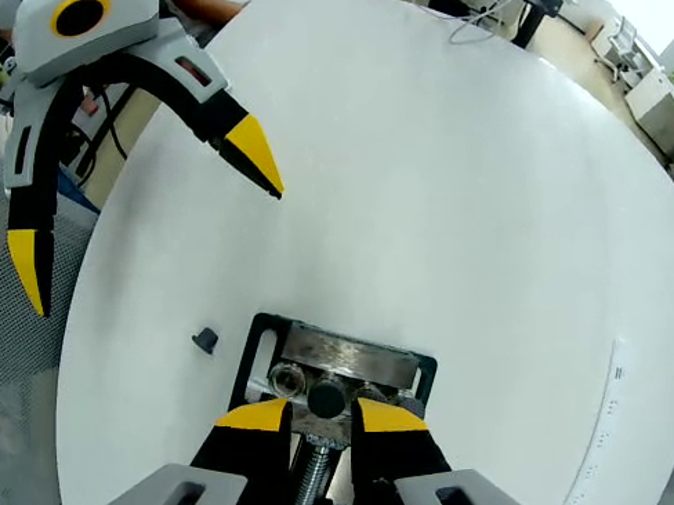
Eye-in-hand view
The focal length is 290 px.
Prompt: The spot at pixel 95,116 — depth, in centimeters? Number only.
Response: 94.5

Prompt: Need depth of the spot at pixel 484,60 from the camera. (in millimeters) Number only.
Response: 309

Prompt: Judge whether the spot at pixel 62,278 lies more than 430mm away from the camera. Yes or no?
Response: No

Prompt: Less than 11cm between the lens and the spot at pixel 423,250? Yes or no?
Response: No

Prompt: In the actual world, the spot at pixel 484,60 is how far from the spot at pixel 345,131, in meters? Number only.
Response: 0.266

